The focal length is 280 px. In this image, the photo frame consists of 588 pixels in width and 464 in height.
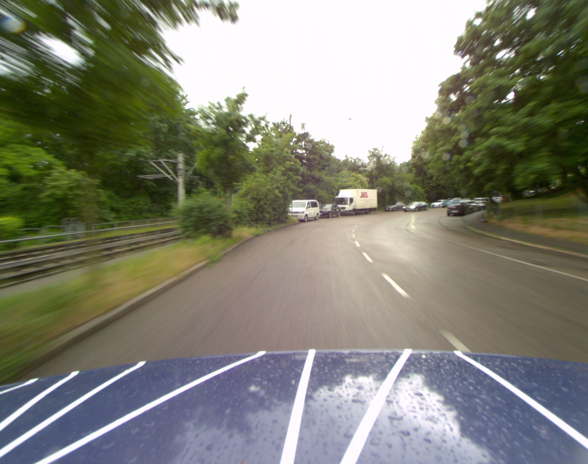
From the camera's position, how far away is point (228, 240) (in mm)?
12069

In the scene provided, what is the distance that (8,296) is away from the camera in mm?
6106

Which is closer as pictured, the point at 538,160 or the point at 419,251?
the point at 419,251

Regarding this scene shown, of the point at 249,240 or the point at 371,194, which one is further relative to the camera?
the point at 371,194

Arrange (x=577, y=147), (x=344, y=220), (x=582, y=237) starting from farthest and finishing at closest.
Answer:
(x=344, y=220) > (x=577, y=147) > (x=582, y=237)

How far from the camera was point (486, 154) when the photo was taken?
12.9 metres

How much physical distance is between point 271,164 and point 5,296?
1660 cm

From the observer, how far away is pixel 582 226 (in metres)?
9.86

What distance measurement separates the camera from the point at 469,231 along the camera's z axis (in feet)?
52.3

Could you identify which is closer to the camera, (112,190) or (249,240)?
(249,240)

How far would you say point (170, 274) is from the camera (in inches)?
256

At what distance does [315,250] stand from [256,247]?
280 cm

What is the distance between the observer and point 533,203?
23585mm

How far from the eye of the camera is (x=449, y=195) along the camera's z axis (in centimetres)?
6130

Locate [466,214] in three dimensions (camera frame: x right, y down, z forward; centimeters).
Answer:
(1759, -179, 2779)

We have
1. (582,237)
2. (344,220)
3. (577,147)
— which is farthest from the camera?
(344,220)

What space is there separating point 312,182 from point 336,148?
67.9 ft

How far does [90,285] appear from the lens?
16.8 feet

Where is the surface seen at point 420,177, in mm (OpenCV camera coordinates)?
(26314, -11393, 56683)

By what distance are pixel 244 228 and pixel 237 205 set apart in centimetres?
149

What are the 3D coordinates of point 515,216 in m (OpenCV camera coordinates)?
(14.14, -1.00, 17.14)

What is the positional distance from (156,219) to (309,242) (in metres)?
20.4

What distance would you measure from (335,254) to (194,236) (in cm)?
465
